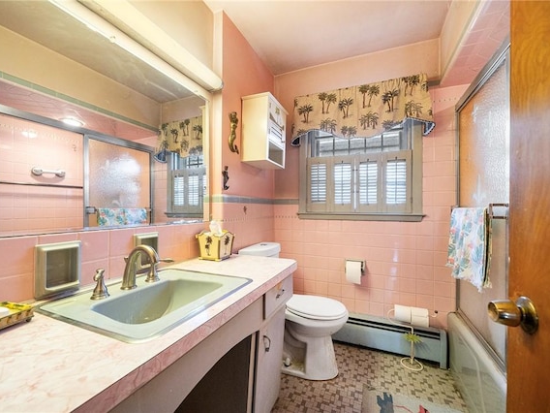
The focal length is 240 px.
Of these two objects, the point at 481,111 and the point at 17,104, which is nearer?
the point at 17,104

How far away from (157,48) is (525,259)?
5.16 feet

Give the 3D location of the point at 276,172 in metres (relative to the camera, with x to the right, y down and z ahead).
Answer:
(0.01, -0.34, 2.39)

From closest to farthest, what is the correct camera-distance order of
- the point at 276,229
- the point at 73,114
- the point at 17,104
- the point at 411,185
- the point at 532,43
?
the point at 532,43 < the point at 17,104 < the point at 73,114 < the point at 411,185 < the point at 276,229

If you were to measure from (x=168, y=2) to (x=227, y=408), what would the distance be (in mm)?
2000

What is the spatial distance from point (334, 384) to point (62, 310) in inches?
61.3

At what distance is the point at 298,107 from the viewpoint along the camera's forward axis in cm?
219

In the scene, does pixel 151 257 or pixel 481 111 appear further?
pixel 481 111

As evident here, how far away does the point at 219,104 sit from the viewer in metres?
1.59

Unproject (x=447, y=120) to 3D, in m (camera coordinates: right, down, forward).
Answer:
(1.33, -0.66, 1.84)

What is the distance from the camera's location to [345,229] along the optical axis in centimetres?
212

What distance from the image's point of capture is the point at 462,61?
1525mm

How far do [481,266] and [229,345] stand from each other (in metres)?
1.24

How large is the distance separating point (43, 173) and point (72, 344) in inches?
26.1

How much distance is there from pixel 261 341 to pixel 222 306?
43 cm

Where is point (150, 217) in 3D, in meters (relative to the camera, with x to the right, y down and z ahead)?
(-0.65, 0.06, 1.24)

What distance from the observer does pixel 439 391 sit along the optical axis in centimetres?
150

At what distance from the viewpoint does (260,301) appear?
99 cm

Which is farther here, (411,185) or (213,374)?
(411,185)

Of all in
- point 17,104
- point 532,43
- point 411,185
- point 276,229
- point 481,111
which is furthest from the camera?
point 276,229

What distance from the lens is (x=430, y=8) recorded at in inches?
61.1

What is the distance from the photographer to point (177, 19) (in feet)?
4.34

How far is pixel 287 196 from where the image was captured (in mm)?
2344
